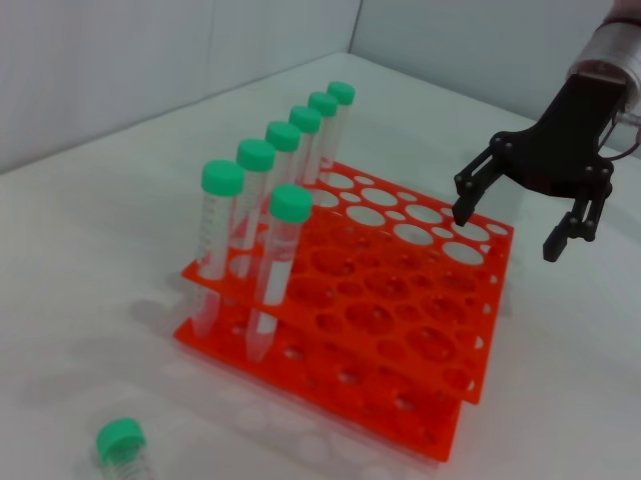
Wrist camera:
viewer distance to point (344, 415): 34.3cm
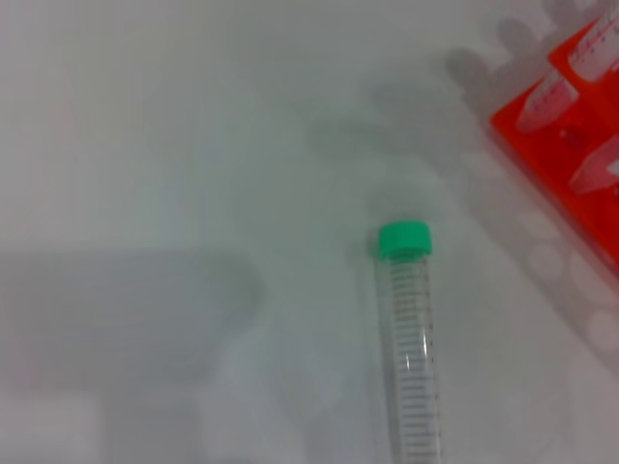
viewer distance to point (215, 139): 24.8cm
